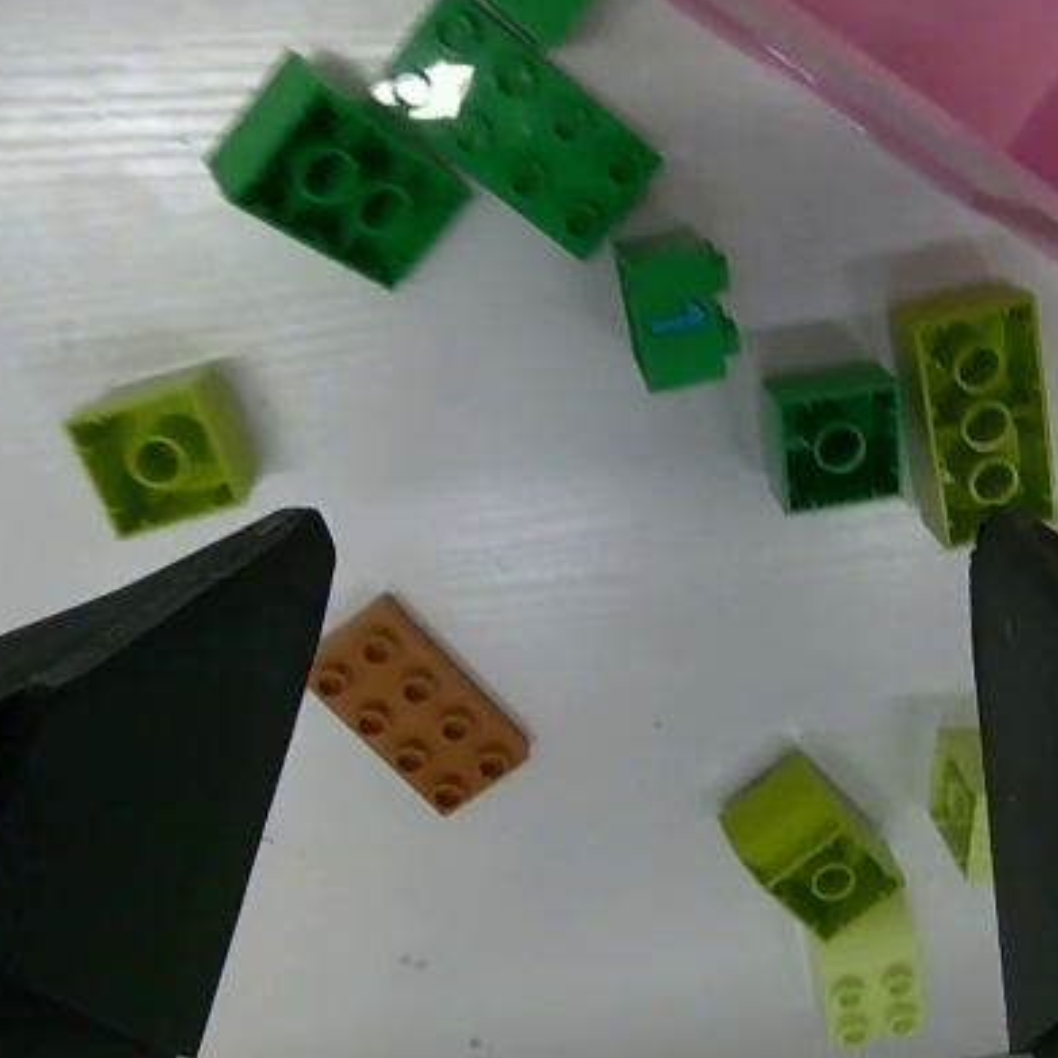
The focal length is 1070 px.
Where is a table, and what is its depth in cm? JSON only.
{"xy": [6, 87], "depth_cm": 23.7}
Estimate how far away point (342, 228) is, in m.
0.24
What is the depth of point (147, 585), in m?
0.12
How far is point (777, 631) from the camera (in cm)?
30.8
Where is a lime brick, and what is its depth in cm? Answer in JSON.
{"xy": [813, 853], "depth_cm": 30.7}
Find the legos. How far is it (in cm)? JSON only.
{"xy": [520, 117], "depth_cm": 24.3}
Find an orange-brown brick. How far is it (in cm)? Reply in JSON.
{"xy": [415, 699], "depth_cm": 29.0}
